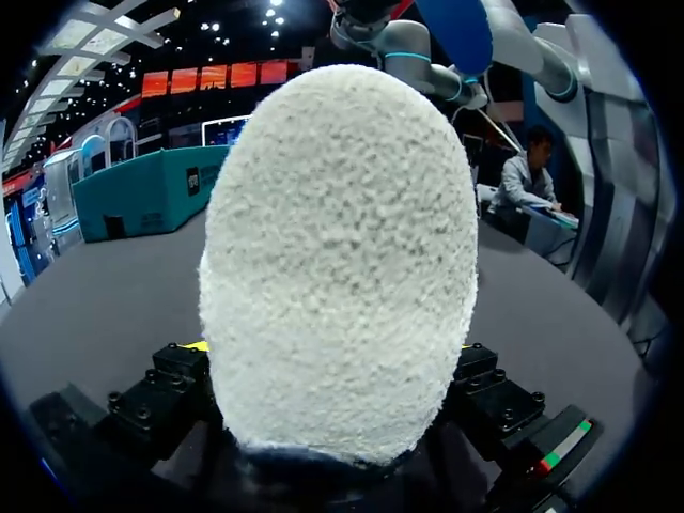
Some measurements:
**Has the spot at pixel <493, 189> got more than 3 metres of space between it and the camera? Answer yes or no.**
no

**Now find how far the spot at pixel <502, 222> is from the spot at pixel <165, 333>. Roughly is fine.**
1.75 metres

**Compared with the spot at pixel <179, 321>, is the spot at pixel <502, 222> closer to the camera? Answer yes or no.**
no

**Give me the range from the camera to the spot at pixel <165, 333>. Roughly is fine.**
0.13 metres

